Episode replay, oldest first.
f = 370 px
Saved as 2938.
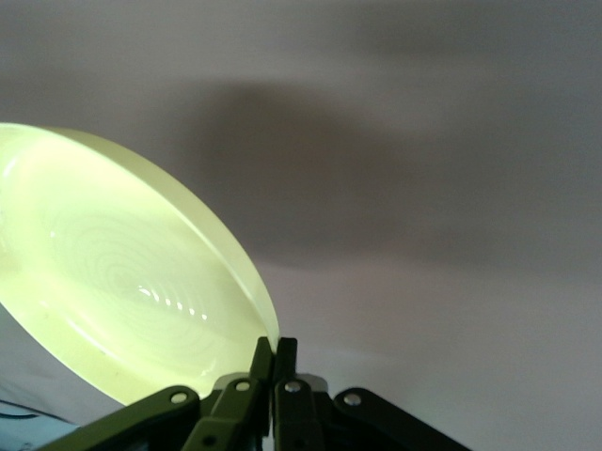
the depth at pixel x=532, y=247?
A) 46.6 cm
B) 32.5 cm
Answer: B
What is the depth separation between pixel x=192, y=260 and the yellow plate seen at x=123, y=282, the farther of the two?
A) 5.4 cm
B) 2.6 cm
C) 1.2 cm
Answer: B
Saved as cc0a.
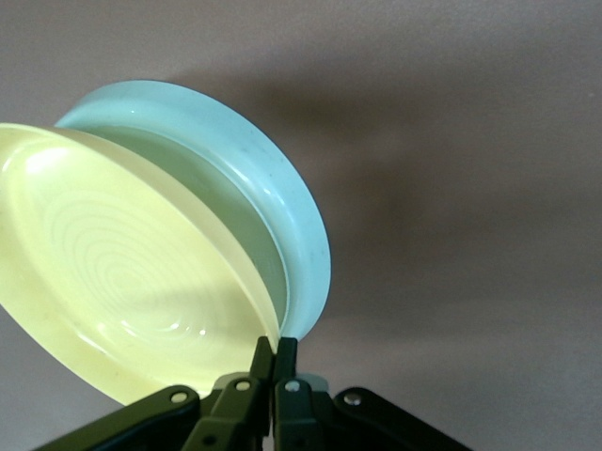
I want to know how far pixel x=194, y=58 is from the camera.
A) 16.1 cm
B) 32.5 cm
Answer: A
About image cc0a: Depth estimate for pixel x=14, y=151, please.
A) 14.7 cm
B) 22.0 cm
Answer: A
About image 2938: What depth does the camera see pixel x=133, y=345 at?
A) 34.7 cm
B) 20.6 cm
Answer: B
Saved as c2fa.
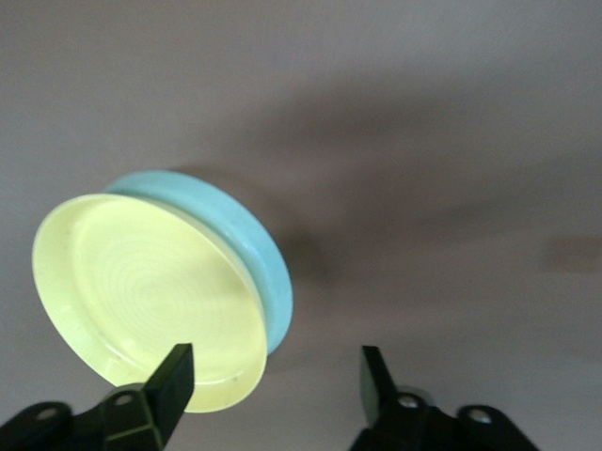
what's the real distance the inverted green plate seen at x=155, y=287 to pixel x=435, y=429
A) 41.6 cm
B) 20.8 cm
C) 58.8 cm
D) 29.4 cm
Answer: B
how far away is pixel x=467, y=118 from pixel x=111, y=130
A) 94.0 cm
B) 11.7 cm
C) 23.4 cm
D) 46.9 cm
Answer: C
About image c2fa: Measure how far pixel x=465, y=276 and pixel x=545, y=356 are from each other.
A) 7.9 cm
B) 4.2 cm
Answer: A
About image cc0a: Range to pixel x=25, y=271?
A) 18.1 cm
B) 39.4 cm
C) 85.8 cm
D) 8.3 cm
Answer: A
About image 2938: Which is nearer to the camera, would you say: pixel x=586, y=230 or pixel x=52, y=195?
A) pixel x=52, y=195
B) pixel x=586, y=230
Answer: A
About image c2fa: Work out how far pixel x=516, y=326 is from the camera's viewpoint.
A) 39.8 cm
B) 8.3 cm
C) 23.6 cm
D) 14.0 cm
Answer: C
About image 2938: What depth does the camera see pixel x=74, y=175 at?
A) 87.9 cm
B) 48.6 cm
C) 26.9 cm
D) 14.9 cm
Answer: D
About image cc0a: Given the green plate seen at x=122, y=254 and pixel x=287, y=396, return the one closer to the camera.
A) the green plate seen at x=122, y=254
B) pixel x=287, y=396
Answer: B
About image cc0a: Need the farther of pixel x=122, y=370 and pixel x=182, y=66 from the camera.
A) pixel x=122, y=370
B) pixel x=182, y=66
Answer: A
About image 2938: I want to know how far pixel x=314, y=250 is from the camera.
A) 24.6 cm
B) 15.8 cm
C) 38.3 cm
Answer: C
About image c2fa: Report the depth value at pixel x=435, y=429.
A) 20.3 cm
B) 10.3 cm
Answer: B
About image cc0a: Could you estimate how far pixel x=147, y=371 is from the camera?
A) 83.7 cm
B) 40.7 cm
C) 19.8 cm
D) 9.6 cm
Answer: C
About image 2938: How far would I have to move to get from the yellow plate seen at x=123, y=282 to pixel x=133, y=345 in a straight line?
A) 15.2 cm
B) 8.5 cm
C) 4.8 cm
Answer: C
